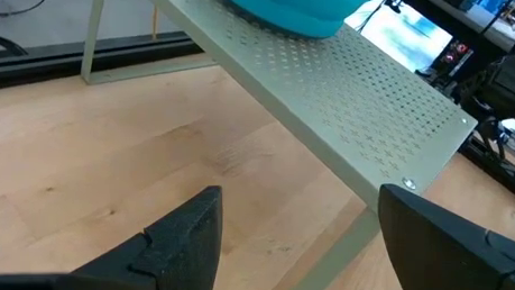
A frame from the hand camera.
- Is the stand at pixel (353, 74) beyond where the jaws end up after a 500 millimetres advance along their pointing direction? Yes or no?
= no
- How far do I shift left or right to line up with the stand at pixel (353, 74), in millimeters?
= right 64
